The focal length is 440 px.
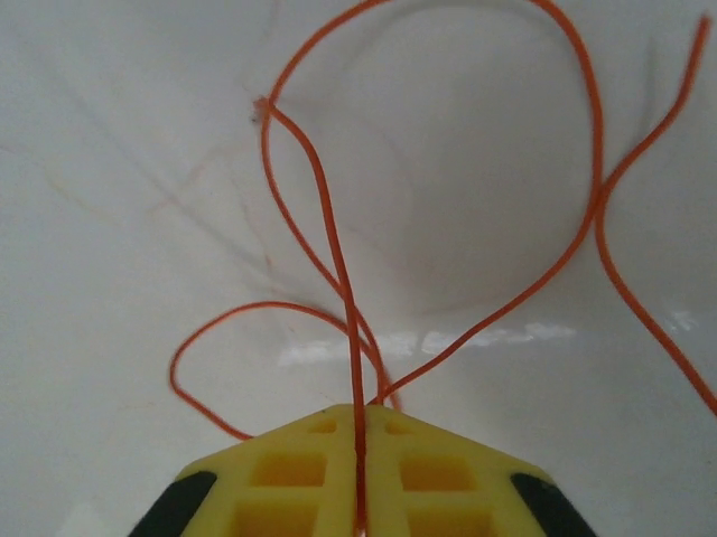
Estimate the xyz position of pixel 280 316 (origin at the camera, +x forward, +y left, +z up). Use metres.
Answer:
(0.138, 0.024, -0.015)

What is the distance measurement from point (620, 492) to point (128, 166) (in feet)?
0.574

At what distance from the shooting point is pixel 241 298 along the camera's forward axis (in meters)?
0.141

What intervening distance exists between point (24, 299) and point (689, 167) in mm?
222

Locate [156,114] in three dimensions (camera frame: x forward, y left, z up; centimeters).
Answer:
(12.9, 5.9, 4.5)

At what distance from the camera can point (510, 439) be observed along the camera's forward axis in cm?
12.7

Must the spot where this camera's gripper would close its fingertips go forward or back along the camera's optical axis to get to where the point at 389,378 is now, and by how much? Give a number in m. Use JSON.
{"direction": "forward", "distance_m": 0.040}

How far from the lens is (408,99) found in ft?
0.348

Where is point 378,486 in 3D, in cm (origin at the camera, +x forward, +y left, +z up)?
(6.2, -0.3, -3.1)

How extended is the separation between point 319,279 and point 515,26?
8.0 cm

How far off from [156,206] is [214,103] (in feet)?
0.130

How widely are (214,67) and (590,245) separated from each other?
4.23 inches

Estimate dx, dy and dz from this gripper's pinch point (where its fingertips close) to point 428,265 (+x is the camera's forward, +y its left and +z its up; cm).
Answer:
(2.4, -1.8, 3.4)

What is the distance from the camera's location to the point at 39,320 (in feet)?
0.577

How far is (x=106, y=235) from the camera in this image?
0.492 feet

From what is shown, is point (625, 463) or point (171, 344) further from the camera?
point (171, 344)

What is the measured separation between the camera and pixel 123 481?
0.194 metres

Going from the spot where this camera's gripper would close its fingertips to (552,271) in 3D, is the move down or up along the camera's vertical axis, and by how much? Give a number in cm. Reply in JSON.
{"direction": "up", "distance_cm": 3.3}

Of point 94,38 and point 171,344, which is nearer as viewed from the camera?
point 94,38

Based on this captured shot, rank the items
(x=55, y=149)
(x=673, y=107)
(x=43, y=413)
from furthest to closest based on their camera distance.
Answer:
(x=43, y=413) > (x=55, y=149) > (x=673, y=107)

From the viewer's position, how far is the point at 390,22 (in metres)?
0.102

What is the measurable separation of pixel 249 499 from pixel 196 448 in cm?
12.8

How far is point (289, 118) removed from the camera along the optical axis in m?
0.117

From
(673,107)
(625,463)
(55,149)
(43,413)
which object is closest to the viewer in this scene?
(673,107)

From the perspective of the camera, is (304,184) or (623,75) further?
(304,184)

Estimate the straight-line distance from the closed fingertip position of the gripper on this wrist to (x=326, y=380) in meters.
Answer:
0.048

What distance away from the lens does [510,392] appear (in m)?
0.123
